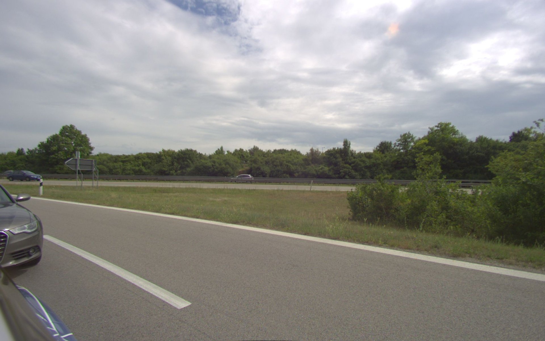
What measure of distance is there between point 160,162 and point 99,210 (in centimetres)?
5662

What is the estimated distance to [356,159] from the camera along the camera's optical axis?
2377 inches

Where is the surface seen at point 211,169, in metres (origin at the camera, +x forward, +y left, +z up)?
(59.22, 11.99, -0.04)

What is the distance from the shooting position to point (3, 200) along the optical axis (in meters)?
4.96

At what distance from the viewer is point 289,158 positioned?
210ft

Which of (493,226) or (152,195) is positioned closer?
(493,226)

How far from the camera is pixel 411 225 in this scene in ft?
39.7

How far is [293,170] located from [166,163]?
2716 cm

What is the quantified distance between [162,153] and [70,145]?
2234 centimetres

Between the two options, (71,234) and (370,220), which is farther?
(370,220)

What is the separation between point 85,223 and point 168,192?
16974 mm

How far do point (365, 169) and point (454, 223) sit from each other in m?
47.0

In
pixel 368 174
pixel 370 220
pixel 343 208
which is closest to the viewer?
pixel 370 220

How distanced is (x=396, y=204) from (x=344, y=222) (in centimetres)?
249

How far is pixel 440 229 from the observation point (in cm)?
1116

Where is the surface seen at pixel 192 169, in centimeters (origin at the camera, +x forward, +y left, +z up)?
(6036, 1608, -6)

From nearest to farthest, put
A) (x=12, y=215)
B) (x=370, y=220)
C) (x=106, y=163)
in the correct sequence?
(x=12, y=215)
(x=370, y=220)
(x=106, y=163)

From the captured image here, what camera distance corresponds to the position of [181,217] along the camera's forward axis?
30.7 feet

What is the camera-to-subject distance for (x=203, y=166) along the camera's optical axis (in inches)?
2338

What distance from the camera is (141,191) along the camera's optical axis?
88.0 feet

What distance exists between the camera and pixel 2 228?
12.7ft

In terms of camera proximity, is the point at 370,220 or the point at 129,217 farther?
the point at 370,220

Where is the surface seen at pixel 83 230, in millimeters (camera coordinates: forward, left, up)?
(7554, 4919, -1577)
